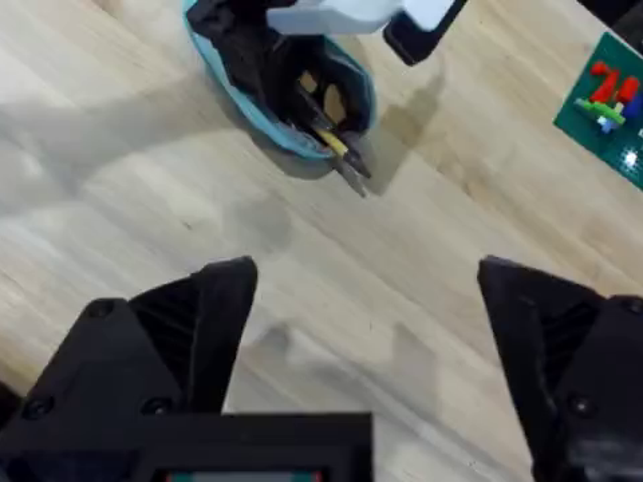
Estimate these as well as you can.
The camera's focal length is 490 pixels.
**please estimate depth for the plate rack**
I can't spot any plate rack.

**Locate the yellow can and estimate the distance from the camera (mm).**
I can't spot any yellow can.

**Is the spot at x=410, y=230 in excess of 250 millimeters from the lens? Write 1 for yes and 0 for no.**
1

**Is the spot at x=369, y=399 less than 200 millimeters out from the lens? Write 1 for yes and 0 for no.**
0

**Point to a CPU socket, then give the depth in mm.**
I can't answer that: there isn't a CPU socket in the photo.

**Estimate how far the bag @ x=265, y=121 lies from the spot at x=54, y=71 in the physical scene.**
They're about 217 millimeters apart.

